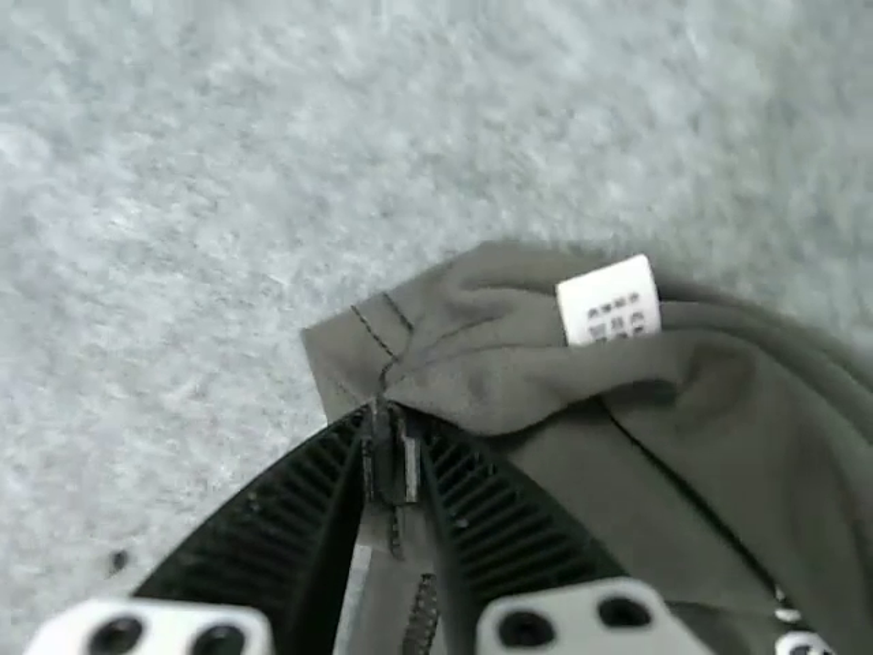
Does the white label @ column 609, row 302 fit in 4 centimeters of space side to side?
yes
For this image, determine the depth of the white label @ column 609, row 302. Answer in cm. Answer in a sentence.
The white label @ column 609, row 302 appears at a camera distance of 12.1 centimeters.
